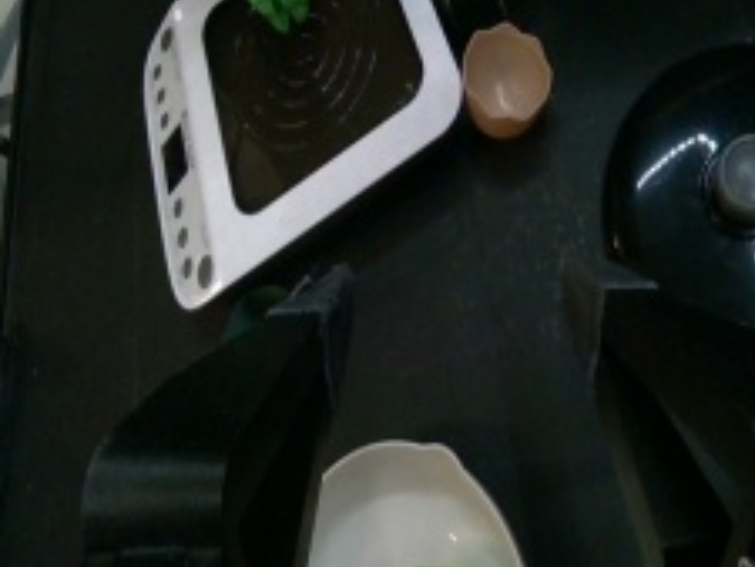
If we cropped this photo down to only its left half, would the black pot lid still be in it?
Options: yes | no
no

If the black pot lid were shoved to the right across the picture, would it head toward the middle or the edge?
Options: the middle | the edge
the edge

